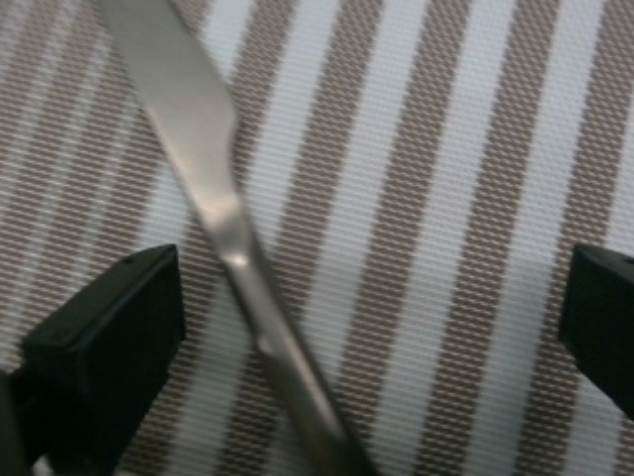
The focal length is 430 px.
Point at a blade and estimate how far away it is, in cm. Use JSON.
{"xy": [183, 94], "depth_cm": 11.1}
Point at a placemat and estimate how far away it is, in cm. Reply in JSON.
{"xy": [478, 133], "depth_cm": 11.0}
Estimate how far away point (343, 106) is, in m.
0.11
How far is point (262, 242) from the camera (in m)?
0.11
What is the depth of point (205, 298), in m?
0.10
